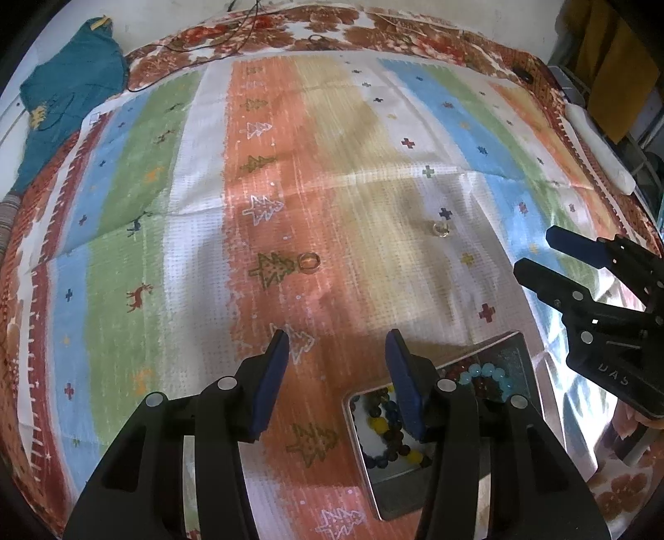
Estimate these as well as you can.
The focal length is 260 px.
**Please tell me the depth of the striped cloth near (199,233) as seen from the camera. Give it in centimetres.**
22.2 centimetres.

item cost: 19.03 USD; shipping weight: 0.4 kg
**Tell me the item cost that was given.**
The item cost is 19.03 USD.

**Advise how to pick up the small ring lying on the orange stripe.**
Pinch it gently by its rim with the fingertips, taking care not to catch the cloth underneath.

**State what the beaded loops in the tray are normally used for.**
Wearing as jewellery on the wrist.

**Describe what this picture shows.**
Black gripper fingers reach over a table covered with a striped, tree-patterned cloth, where two small rings lie near a metallic tray of beaded loops, and another black gripper comes in from the right.

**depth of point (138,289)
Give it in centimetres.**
19.3 centimetres.

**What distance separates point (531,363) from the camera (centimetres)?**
14.0 centimetres.

